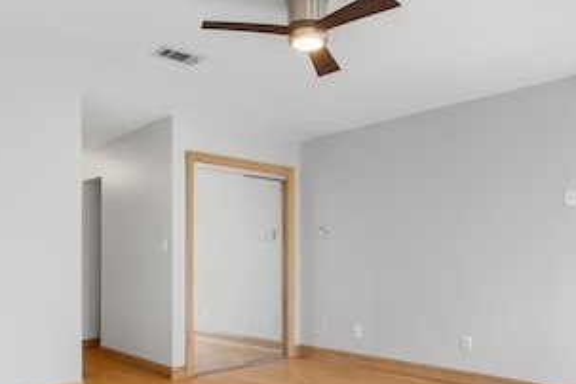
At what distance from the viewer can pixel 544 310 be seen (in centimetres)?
387

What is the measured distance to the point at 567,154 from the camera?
12.8 ft

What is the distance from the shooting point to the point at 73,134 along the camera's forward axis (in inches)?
170

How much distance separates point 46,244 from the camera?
410cm

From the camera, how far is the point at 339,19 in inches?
103

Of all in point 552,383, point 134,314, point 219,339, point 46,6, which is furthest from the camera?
point 219,339

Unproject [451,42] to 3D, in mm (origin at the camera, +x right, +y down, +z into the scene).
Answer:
(1030, -907, 3411)

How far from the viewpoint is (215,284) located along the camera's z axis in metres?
6.37

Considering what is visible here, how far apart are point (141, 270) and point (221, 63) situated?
240cm

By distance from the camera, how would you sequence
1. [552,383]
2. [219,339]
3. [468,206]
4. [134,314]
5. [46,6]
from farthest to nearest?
[219,339] > [134,314] > [468,206] > [552,383] > [46,6]

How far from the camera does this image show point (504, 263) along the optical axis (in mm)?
4148

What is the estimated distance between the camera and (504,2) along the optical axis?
289 cm

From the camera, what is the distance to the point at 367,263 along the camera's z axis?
17.1ft

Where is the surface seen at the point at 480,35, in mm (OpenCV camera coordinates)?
(1166, -922, 3290)

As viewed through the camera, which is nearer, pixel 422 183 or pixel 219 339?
pixel 422 183

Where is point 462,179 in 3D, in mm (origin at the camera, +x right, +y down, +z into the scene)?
(1511, -87, 4525)

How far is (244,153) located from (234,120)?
1.27 feet

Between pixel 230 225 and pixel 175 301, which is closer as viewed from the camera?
pixel 175 301

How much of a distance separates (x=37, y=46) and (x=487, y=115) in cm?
333

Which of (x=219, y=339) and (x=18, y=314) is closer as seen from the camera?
(x=18, y=314)

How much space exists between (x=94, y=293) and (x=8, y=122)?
3.13m

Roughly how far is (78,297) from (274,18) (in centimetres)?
263

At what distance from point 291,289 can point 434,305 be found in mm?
1738
